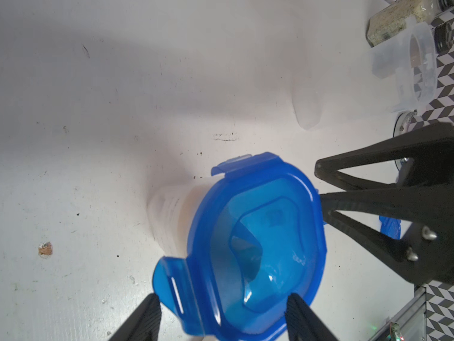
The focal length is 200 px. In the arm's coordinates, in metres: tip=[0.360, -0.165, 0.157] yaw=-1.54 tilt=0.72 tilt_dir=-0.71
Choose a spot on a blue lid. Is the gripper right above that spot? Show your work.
Blue lid: at (261, 254)
Going straight down, the gripper lands at: (215, 298)
Gap right in the picture ≈ 0.026 m
Gap up in the picture ≈ 0.016 m
Picture right, in the arm's axes = (cos(yaw), sin(yaw)) = (cos(-1.54), sin(-1.54)) = (0.031, -1.000)
Picture up, in the arm's axes = (-sin(yaw), cos(yaw)) = (1.000, 0.031)
Move = gap right × picture right + gap up × picture up = 0.026 × (0.031, -1.000) + 0.016 × (1.000, 0.031) = (0.017, -0.026) m
New position = tip + move = (0.360, -0.165) + (0.017, -0.026) = (0.377, -0.191) m
Distance to move = √(0.017² + (-0.026)²) = 0.031 m
Lined up (within 0.02 m)? 0.031 ≥ 0.02, so no
